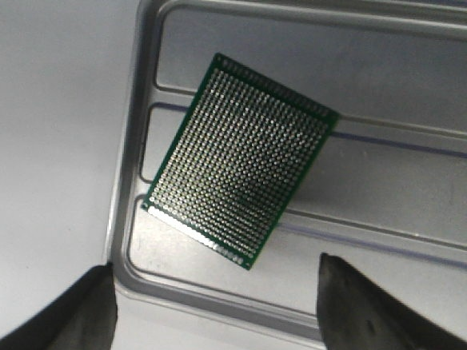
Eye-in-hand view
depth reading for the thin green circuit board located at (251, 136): 17.6 cm
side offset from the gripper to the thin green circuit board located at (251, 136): 1.6 cm to the right
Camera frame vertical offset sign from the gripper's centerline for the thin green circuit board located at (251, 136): up
